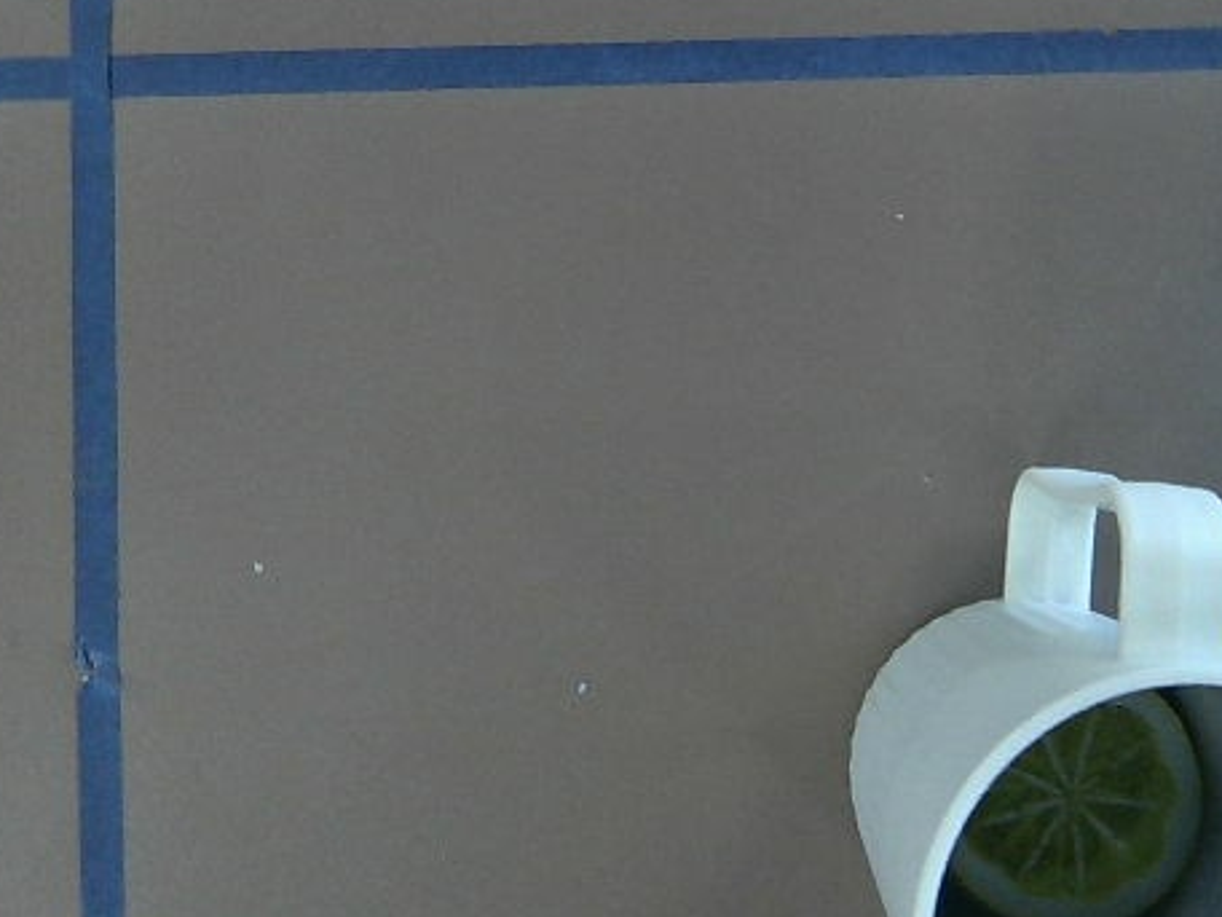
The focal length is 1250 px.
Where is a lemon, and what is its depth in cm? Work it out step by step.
Pixel: (1078, 837)
Edge pixels: (1000, 915), (1186, 730)
Size in pixels = √((1186 - 1000)² + (915 - 730)²) = 262 px
Real size ≈ 5.6 cm
Distance = focal length × real size / size in pixels = 1250 × 5.6 / 262 = 26.7 cm
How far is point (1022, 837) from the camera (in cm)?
26.9
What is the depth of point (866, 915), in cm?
28.2
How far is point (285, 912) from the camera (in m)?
0.281
